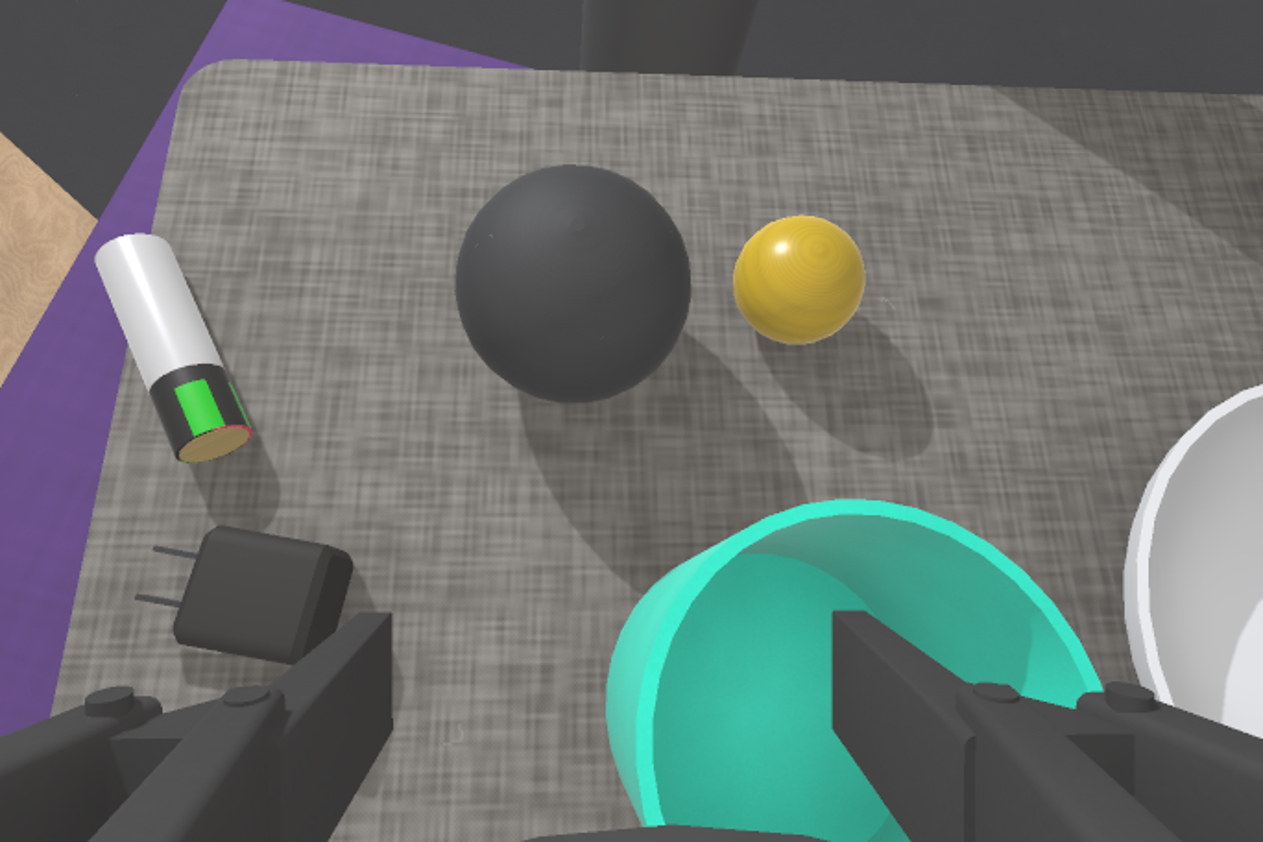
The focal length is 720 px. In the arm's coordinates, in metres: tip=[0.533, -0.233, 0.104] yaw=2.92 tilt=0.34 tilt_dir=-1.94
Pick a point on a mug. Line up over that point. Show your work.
Mug: pixel (776, 665)
Going straight down, the gripper lands at: (588, 655)
Gap right in the picture ≈ 0.054 m
Gap up in the picture ≈ -0.003 m
Picture right, in the arm's axes = (cos(yaw), sin(yaw)) = (cos(2.92), sin(2.92)) = (-0.976, 0.220)
Picture up, in the arm's axes = (-sin(yaw), cos(yaw)) = (-0.220, -0.976)
Move = gap right * picture right + gap up * picture up = 0.054 * (-0.976, 0.220) + (-0.003) * (-0.220, -0.976) = (-0.052, 0.015) m
Target = tip + move = (0.533, -0.233) + (-0.052, 0.015) = (0.481, -0.218) m
Distance to move = sqrt((-0.052)^2 + 0.015^2) = 0.054 m
Lined up before the move (within 0.02 m)? 0.054 >= 0.02, so no
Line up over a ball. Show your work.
Ball: pixel (573, 283)
Going straight down, the gripper lands at: (588, 655)
Gap right in the picture ≈ -0.006 m
Gap up in the picture ≈ 0.086 m
Picture right, in the arm's axes = (cos(yaw), sin(yaw)) = (cos(2.92), sin(2.92)) = (-0.976, 0.220)
Picture up, in the arm's axes = (-sin(yaw), cos(yaw)) = (-0.220, -0.976)
Move = gap right * picture right + gap up * picture up = -0.006 * (-0.976, 0.220) + 0.086 * (-0.220, -0.976) = (-0.013, -0.085) m
Target = tip + move = (0.533, -0.233) + (-0.013, -0.085) = (0.520, -0.318) m
Distance to move = sqrt((-0.013)^2 + (-0.085)^2) = 0.086 m
Lined up before the move (within 0.02 m)? 0.086 >= 0.02, so no
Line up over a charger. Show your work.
Charger: pixel (259, 595)
Going straight down, the gripper lands at: (588, 655)
Gap right in the picture ≈ -0.083 m
Gap up in the picture ≈ 0.015 m
Picture right, in the arm's axes = (cos(yaw), sin(yaw)) = (cos(2.92), sin(2.92)) = (-0.976, 0.220)
Picture up, in the arm's axes = (-sin(yaw), cos(yaw)) = (-0.220, -0.976)
Move = gap right * picture right + gap up * picture up = -0.083 * (-0.976, 0.220) + 0.015 * (-0.220, -0.976) = (0.078, -0.033) m
Target = tip + move = (0.533, -0.233) + (0.078, -0.033) = (0.611, -0.266) m
Distance to move = sqrt(0.078^2 + (-0.033)^2) = 0.085 m
Lined up before the move (within 0.02 m)? 0.085 >= 0.02, so no
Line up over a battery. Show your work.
Battery: pixel (172, 348)
Going straight down, the gripper lands at: (588, 655)
Gap right in the picture ≈ -0.120 m
Gap up in the picture ≈ 0.084 m
Picture right, in the arm's axes = (cos(yaw), sin(yaw)) = (cos(2.92), sin(2.92)) = (-0.976, 0.220)
Picture up, in the arm's axes = (-sin(yaw), cos(yaw)) = (-0.220, -0.976)
Move = gap right * picture right + gap up * picture up = -0.120 * (-0.976, 0.220) + 0.084 * (-0.220, -0.976) = (0.099, -0.108) m
Target = tip + move = (0.533, -0.233) + (0.099, -0.108) = (0.632, -0.341) m
Distance to move = sqrt(0.099^2 + (-0.108)^2) = 0.147 m
Lined up before the move (within 0.02 m)? 0.147 >= 0.02, so no
